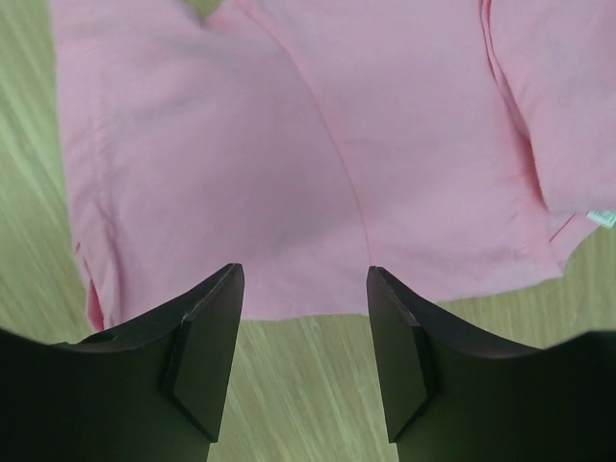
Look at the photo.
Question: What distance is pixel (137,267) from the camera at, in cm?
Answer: about 21.5 centimeters

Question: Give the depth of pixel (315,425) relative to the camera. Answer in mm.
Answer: about 273 millimeters

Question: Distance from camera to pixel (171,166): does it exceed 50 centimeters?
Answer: nope

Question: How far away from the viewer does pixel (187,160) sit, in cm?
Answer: about 20.8 centimeters

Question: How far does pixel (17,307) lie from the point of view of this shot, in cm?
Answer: about 20.5 centimeters

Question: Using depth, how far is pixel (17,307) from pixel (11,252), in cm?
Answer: about 3.1 centimeters

